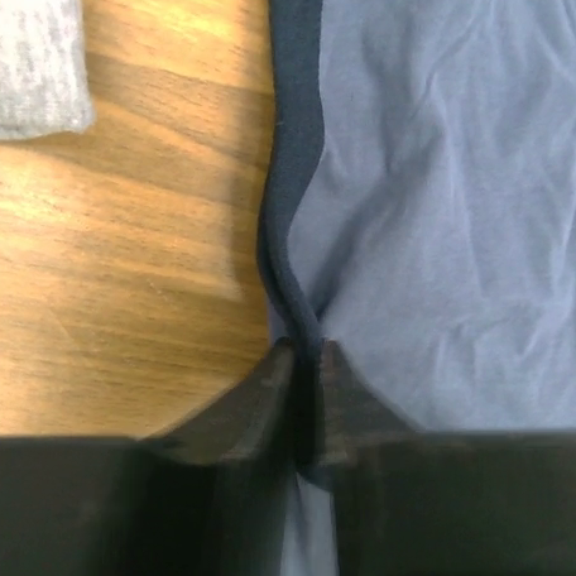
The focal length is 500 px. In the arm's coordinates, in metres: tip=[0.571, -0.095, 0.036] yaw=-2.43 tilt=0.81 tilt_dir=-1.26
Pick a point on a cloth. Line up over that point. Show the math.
Cloth: at (3, 68)
Where the gripper would land: (308, 347)
Error right in the picture ≈ -0.066 m
Error up in the picture ≈ 0.064 m
Picture right, in the arm's axes = (cos(yaw), sin(yaw)) = (cos(-2.43), sin(-2.43)) = (-0.757, -0.653)
Picture up, in the arm's axes = (-sin(yaw), cos(yaw)) = (0.653, -0.757)
Move = error right · picture right + error up · picture up = -0.066 · (-0.757, -0.653) + 0.064 · (0.653, -0.757) = (0.092, -0.005) m
Goal = tip + move = (0.571, -0.095) + (0.092, -0.005) = (0.663, -0.100) m
Distance to move = √(0.092² + (-0.005)²) = 0.092 m
Lined up already (within 0.02 m)? 0.092 ≥ 0.02, so no
